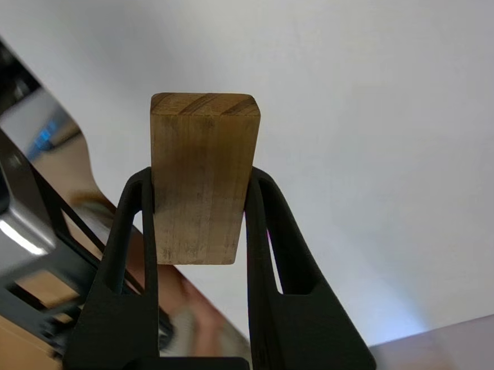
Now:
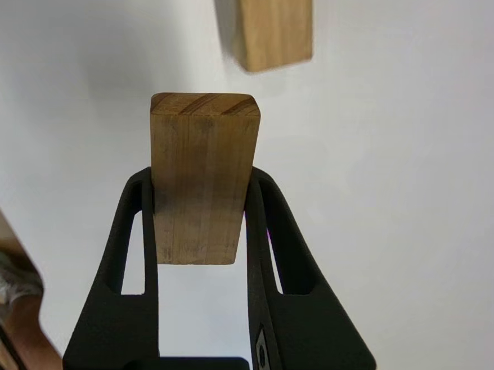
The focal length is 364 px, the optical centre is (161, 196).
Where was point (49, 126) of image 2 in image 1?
out of view
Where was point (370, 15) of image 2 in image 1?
out of view
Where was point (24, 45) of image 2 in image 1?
out of view
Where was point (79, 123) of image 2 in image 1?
out of view
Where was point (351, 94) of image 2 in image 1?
out of view
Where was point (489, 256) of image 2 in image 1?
out of view
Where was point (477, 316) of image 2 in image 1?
out of view
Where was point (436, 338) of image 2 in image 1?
out of view
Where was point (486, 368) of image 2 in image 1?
out of view
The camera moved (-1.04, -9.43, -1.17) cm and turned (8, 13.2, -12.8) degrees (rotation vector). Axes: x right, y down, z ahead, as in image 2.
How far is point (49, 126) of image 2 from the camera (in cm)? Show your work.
In image 1: out of view, so can't triangulate
Depth by eye ≈ 23.0 cm
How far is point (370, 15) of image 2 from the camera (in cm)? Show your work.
In image 1: out of view, so can't triangulate
Depth by eye ≈ 21.4 cm
